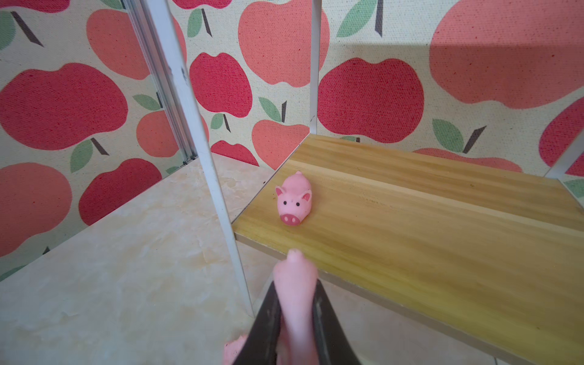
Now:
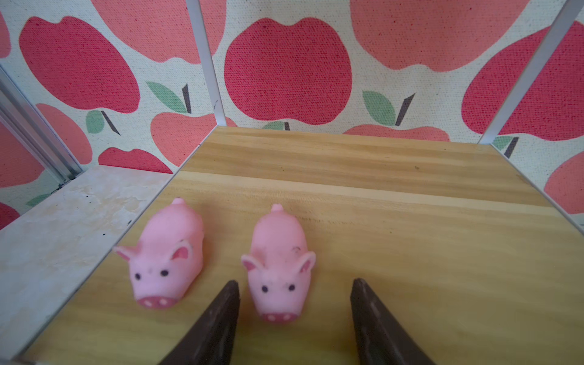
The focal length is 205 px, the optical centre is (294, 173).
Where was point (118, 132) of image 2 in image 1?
[229, 130]
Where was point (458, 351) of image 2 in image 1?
[472, 290]
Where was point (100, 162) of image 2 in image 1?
[211, 150]
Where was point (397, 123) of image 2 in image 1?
[465, 151]
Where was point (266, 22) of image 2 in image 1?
[356, 60]
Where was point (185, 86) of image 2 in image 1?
[285, 102]
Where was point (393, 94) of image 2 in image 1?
[463, 124]
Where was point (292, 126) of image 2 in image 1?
[363, 141]
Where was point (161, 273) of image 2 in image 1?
[296, 203]
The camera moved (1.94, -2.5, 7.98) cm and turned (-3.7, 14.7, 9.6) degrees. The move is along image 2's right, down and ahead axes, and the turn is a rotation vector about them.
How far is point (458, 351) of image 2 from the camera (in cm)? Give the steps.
In image 1: (472, 290)
Lens distortion: small, but non-square pixels can throw off triangulation
Estimated depth ≈ 8.7 cm
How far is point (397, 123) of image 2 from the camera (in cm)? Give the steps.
In image 1: (465, 151)
Lens distortion: small
With the camera's turn undone = (465, 151) rotated by (3.7, -14.7, -9.6) degrees = (386, 121)
Parallax in x = 386 - 397 = -11 px
Pixels from centre = 386 - 294 = 92 px
Depth = (focal length · move right - pixels from centre · move ahead) / parallax = (205 · 1.94 - 92 · 7.98) / (-11) = (397.7 - 734.16) / (-11) = -336.46 / (-11) = 30.6 cm
